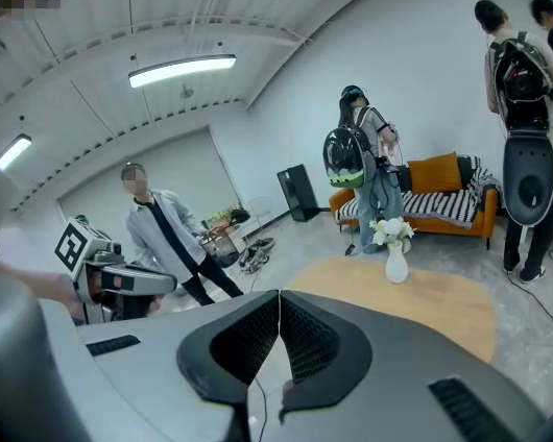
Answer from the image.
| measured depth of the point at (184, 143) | 2.6 m. |
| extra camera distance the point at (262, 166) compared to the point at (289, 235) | 0.6 m. |
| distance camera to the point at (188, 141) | 2.7 m. |
